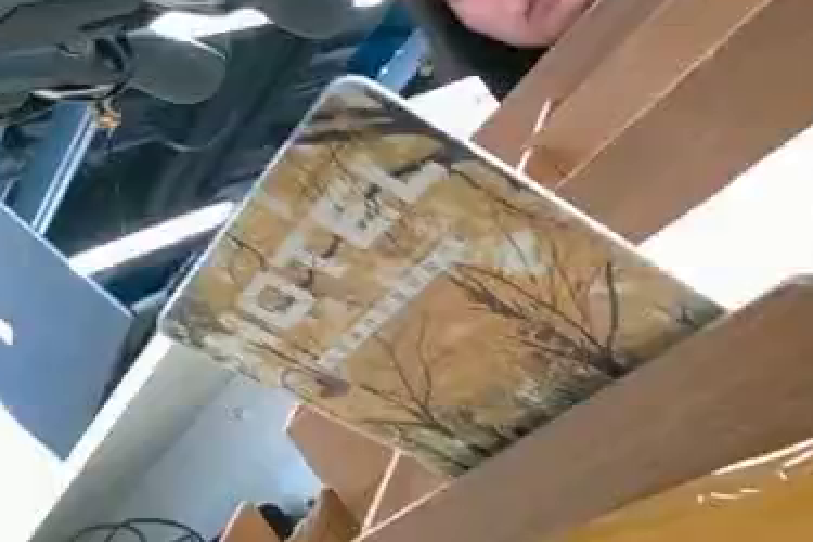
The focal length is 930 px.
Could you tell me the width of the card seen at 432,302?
45 mm.
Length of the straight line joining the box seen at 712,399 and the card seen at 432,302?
30 mm.
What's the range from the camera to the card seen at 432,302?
101 mm.
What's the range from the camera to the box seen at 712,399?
93 mm.
